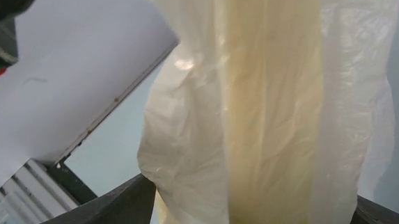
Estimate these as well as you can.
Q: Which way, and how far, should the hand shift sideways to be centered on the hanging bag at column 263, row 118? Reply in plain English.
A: Measured left/right from the fingertips, the hanging bag at column 263, row 118 sits 0.4 inches right.
